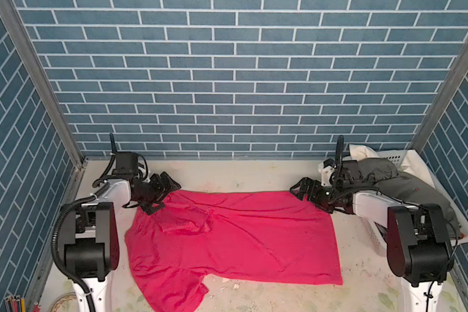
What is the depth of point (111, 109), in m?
1.111
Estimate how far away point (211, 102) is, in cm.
109.0
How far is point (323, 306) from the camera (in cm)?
90.2
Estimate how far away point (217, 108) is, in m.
1.106
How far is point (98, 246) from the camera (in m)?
0.615
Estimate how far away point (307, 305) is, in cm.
90.4
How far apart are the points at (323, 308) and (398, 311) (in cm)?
25.1
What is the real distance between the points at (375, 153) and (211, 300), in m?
0.670
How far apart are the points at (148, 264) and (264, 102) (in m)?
0.597
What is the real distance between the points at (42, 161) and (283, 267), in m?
0.780
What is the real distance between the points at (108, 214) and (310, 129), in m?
0.771
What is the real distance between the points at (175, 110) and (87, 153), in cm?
38.6
